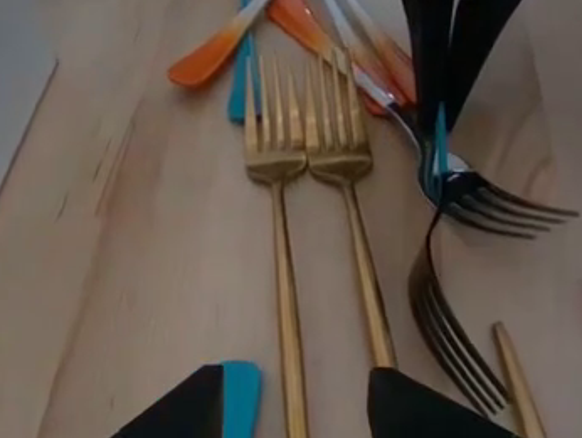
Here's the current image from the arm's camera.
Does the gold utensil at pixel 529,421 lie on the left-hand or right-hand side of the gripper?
right

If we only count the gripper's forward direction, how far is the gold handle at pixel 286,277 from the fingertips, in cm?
10.1 cm

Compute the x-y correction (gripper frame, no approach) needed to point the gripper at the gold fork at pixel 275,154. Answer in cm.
0.2 cm to the left, 3.5 cm up

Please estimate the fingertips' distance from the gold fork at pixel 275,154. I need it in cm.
15.1 cm

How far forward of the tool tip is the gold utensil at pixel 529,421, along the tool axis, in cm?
5.3 cm

